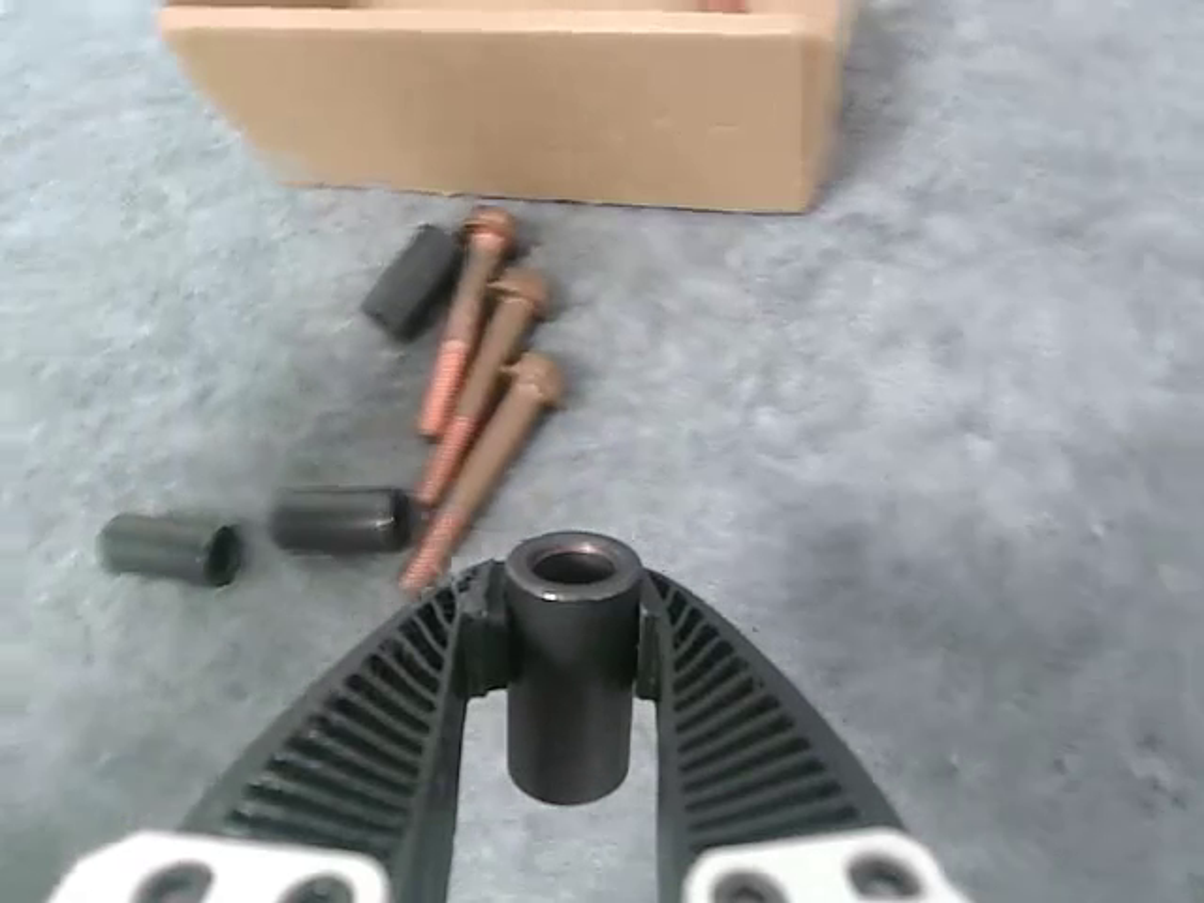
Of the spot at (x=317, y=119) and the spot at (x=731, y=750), the spot at (x=317, y=119) is lower.
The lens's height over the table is 22cm.
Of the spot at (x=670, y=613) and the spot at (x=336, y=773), the spot at (x=336, y=773) is higher.
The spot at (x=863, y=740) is 0cm above the table.
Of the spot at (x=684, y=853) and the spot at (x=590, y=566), the spot at (x=590, y=566) is lower.
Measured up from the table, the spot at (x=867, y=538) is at 0cm.
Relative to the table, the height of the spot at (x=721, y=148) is 3cm.
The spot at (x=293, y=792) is 13cm above the table.
